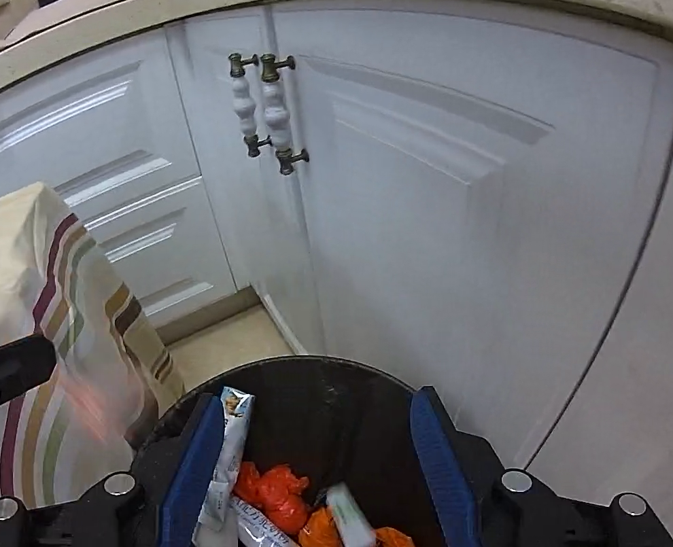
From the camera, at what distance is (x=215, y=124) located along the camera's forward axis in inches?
25.83

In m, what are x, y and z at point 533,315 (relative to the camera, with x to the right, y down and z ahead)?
(0.106, 0.021, 0.206)

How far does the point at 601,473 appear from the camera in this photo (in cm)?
18.4

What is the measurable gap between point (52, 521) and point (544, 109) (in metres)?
0.209

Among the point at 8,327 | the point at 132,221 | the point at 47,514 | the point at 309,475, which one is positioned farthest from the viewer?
the point at 132,221

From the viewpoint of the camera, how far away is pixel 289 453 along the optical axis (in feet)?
1.245

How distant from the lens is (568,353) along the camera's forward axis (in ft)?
0.624

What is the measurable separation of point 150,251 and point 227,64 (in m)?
0.472

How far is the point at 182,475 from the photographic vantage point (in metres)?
0.078

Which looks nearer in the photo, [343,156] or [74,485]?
[74,485]

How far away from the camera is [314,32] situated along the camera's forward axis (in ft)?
0.909

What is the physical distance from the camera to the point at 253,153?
0.434 meters

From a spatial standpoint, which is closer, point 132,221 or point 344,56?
point 344,56

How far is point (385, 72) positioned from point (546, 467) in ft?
0.893

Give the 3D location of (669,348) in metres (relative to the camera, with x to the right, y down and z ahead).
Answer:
(0.139, 0.028, 0.131)

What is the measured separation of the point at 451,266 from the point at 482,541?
210 mm

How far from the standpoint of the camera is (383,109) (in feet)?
0.833

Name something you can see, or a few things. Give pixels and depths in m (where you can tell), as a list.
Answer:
- long white snack wrapper (229,453)
- small blurred white-green packet (351,514): 0.334 m
- black trash bin (298,363): 0.370 m
